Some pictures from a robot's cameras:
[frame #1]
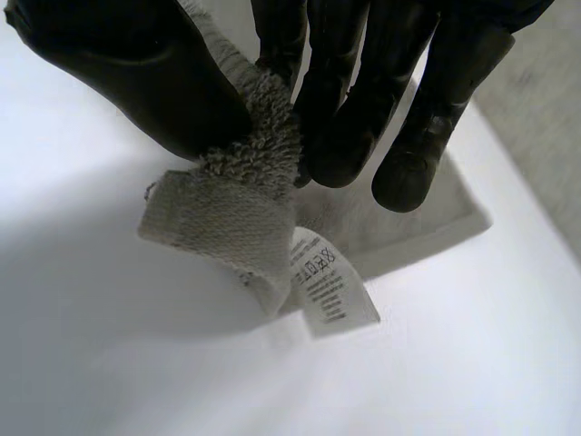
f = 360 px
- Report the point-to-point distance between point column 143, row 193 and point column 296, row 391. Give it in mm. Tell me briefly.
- I'd say 120 millimetres.
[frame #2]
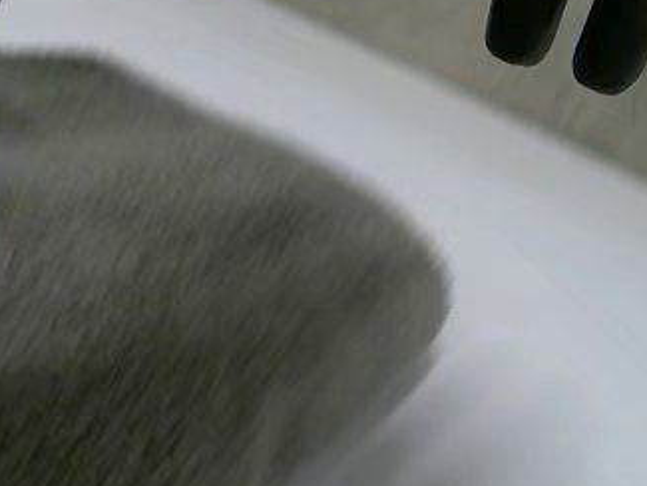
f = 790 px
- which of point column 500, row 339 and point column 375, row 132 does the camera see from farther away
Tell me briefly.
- I think point column 375, row 132.
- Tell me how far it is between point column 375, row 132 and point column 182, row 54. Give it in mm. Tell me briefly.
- About 168 millimetres.
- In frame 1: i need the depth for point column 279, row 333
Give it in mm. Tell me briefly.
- That's 180 millimetres.
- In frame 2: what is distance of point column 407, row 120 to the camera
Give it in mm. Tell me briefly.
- 605 millimetres from the camera.
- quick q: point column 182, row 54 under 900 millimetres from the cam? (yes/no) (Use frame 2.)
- Yes.
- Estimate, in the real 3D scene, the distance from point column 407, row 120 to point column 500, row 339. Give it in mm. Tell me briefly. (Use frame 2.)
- roughly 296 millimetres
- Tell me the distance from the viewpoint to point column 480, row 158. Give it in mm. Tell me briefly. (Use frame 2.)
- Close to 576 millimetres.
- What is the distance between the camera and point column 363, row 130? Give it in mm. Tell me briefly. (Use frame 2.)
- 562 millimetres.
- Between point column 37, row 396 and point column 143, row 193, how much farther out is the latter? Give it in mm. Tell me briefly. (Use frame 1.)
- Point column 143, row 193 sits 51 millimetres further back.
